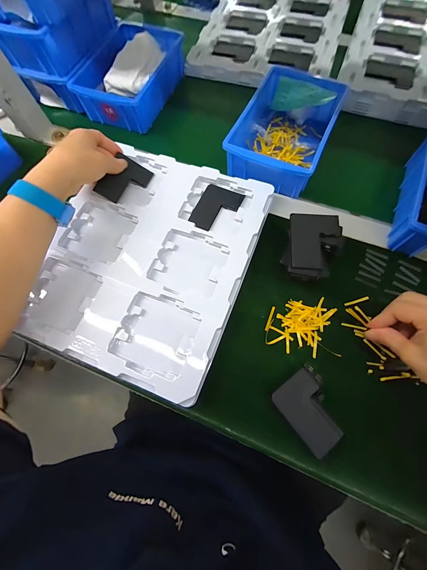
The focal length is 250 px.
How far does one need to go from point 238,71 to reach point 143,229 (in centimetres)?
39.9

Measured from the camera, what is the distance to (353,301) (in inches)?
12.95

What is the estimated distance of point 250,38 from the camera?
1.726 feet

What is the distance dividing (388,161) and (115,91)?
555mm

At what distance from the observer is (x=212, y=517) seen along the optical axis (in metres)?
0.249

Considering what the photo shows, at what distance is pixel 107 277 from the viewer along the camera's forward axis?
0.329 m

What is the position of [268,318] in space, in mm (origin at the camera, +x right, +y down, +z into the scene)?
(71, 43, 322)

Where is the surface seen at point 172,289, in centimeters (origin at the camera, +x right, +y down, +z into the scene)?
(-5.4, 0.5, 32.2)

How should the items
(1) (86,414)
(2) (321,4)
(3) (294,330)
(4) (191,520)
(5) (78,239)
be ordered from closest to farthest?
(4) (191,520) → (3) (294,330) → (5) (78,239) → (2) (321,4) → (1) (86,414)

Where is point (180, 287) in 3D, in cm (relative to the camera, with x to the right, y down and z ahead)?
(-4.4, 0.3, 32.4)

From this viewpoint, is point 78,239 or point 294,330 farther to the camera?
point 78,239

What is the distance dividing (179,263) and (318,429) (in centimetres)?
25.5

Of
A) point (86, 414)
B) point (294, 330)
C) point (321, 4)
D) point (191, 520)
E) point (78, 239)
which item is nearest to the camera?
point (191, 520)

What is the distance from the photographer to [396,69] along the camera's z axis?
0.455 metres

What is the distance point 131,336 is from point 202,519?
0.652ft

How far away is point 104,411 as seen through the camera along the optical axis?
0.893 m

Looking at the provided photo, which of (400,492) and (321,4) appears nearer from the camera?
(400,492)

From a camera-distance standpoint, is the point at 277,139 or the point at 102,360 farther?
the point at 277,139

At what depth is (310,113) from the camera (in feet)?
1.408

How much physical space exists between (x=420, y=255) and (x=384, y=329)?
13.9 centimetres

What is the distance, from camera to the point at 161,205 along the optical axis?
1.198 ft

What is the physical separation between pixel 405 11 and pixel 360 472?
83.9 cm

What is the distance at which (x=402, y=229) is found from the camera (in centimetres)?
32.6
